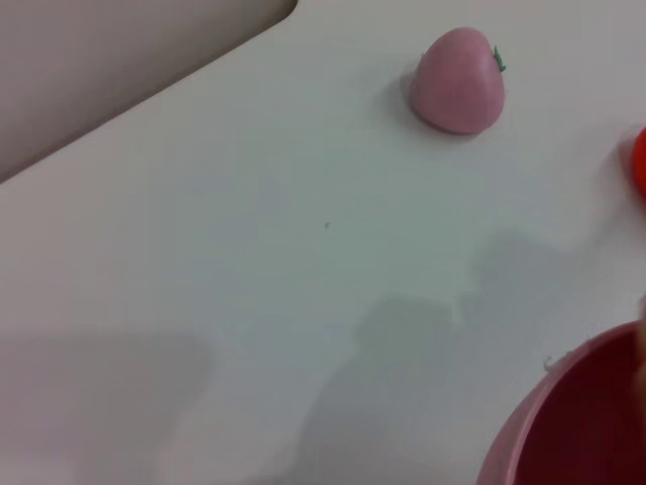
### Taking 8.2 in as the threshold, is the small pink ball near [460, 82] beyond it from the camera?
Yes.

### The spot at pixel [380, 353] is how far from the small pink ball near [460, 82]? Roughly is fine.
7 in.

### If I'm looking through this camera, how far away is the spot at pixel [400, 76]? Roughly is fine.
17 in.

### Camera distance of the spot at pixel [241, 157]? Roughly is fine.
15 in.

### The spot at pixel [362, 69] is how far from the camera? Roughly is fine.
17 in.

### The spot at pixel [425, 298] — depth? Roughly is fine.
13 in.

### please estimate depth for the spot at pixel [380, 353]
Roughly is fine.
13 in.

### distance from camera to the spot at pixel [386, 205]? Roughly is fine.
15 in.

